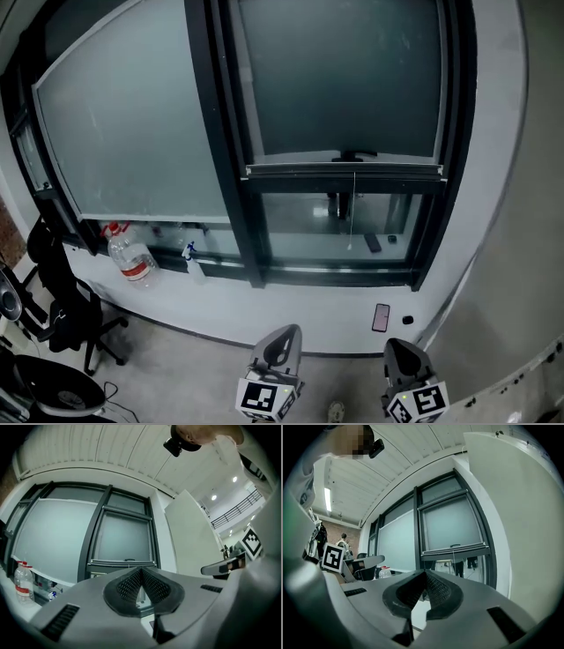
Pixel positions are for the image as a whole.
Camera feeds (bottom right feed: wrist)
Note to self: check how much farther the spot at pixel (403, 552) is from the camera than the spot at pixel (418, 550).
A: 28.0 centimeters B: 64.7 centimeters C: 42.6 centimeters D: 98.3 centimeters
A: 28.0 centimeters
Assess if the spot at pixel (406, 565) is at a larger distance from the camera than the spot at pixel (436, 553).
A: No B: Yes
B: Yes
Which is at less depth: the spot at pixel (403, 491) or the screen at (452, 528)?
A: the spot at pixel (403, 491) B: the screen at (452, 528)
B: the screen at (452, 528)
